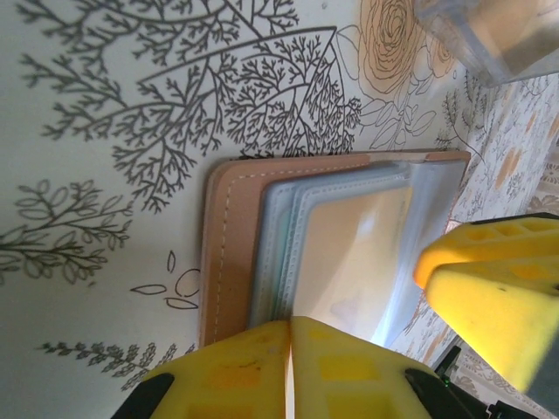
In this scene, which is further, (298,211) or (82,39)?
(298,211)

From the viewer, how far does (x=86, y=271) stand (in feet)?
0.189

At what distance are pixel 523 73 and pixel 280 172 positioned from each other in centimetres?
14.7

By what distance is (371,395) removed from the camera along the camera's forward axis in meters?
0.058

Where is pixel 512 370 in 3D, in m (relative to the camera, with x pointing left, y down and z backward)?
(-0.071, 0.050, -0.104)

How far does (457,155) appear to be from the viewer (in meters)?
0.175

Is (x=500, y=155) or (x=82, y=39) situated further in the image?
(x=500, y=155)

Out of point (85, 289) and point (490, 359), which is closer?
point (85, 289)

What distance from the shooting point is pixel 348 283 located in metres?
0.125

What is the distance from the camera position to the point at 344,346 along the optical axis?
73 mm

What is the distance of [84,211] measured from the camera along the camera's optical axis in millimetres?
54

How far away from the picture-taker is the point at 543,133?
40.2 centimetres

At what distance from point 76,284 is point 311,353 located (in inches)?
1.83

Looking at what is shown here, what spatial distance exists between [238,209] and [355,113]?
0.159 ft

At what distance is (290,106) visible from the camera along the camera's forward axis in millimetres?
79

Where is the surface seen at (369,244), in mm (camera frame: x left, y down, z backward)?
(-32, 13, -127)

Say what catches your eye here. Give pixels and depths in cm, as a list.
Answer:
- orange-tan card (349, 262): 12.0 cm
- open card holder (229, 253): 7.7 cm

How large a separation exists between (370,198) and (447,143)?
0.078m
